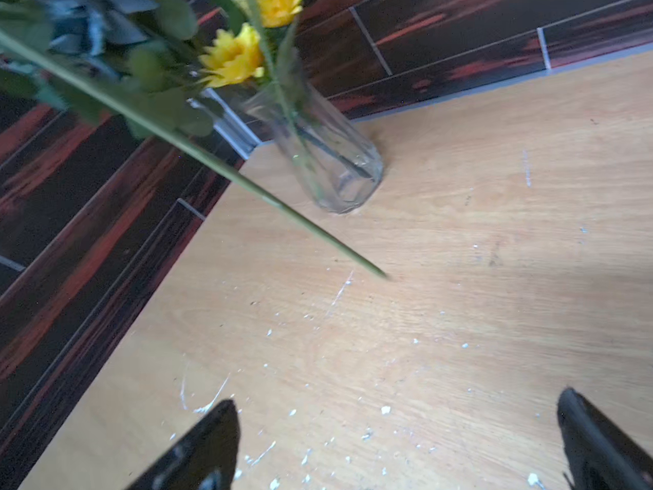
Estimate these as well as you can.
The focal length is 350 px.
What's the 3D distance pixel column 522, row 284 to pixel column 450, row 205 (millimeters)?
122
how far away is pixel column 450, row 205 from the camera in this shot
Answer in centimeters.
36.1
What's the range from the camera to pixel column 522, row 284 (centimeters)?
26.6
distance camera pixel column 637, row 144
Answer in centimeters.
25.7
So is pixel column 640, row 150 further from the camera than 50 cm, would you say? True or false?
False
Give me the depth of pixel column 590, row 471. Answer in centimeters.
7.4
